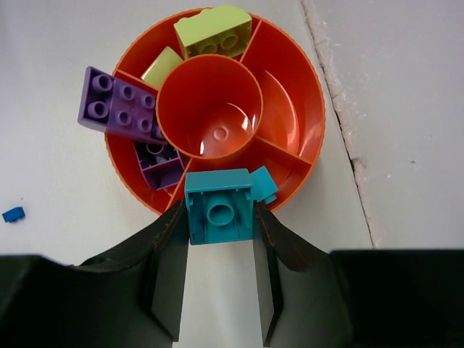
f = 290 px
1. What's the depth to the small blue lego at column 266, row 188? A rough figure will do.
Its depth is about 7 inches.
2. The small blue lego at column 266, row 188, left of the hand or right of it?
right
